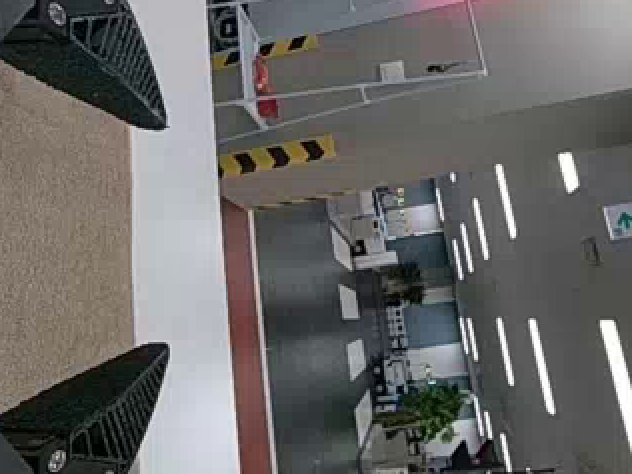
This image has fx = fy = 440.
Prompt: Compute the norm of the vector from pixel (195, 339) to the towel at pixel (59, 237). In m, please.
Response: 0.24 m

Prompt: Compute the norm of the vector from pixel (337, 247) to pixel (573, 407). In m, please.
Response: 4.05 m

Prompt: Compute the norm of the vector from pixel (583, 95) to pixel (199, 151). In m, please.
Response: 2.08 m

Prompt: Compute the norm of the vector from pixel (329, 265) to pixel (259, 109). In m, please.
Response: 4.25 m

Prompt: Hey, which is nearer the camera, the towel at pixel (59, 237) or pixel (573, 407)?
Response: The towel at pixel (59, 237)

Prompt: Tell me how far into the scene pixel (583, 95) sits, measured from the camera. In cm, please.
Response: 201 cm

